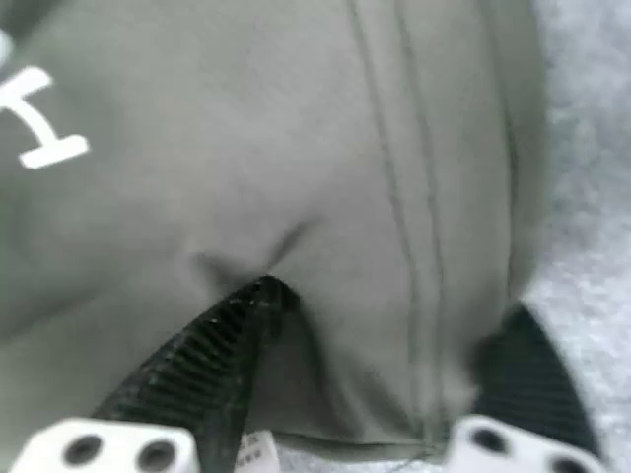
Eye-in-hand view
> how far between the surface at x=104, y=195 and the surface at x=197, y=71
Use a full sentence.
The surface at x=104, y=195 and the surface at x=197, y=71 are 4.0 cm apart.
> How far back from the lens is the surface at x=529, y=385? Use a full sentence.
From where the picture was taken, the surface at x=529, y=385 is about 9.0 cm away.
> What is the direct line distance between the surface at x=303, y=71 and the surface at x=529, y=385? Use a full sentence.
Going straight from the surface at x=303, y=71 to the surface at x=529, y=385 covers 8.1 cm.
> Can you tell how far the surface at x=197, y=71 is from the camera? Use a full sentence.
In camera coordinates, the surface at x=197, y=71 has a depth of 10.2 cm.
